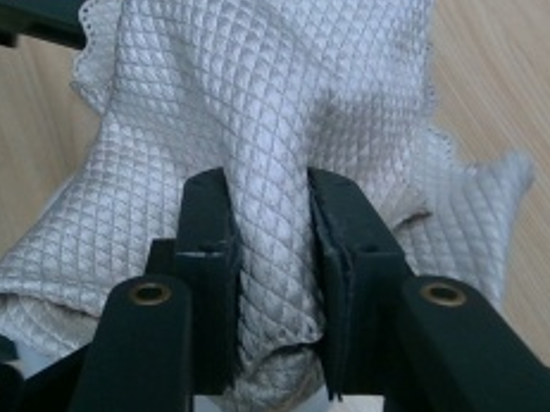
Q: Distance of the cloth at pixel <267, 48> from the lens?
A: about 86 millimetres
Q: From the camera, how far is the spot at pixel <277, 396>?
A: about 87 millimetres
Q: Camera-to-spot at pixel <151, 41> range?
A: about 94 millimetres
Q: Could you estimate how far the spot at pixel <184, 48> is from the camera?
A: about 90 millimetres
